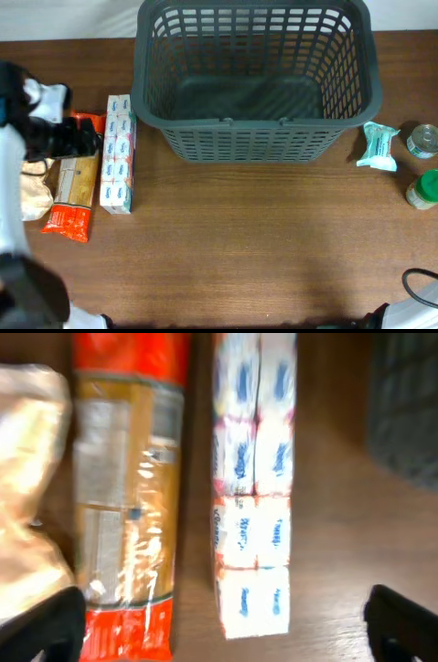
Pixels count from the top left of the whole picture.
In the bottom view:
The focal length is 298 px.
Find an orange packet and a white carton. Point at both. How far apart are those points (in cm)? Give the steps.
Orange packet: at (126, 498), depth ≈ 23.4 cm
White carton: at (248, 488), depth ≈ 21.7 cm
Offset in the image plane ≈ 9.6 cm
Depth offset = 23.4 - 21.7 = 1.7 cm
Total distance = √(offset in the image plane² + depth offset²) = √(9.6² + 1.7²) = 9.7 cm
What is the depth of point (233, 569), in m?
0.220
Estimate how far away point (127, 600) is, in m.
0.243
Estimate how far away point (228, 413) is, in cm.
20.9
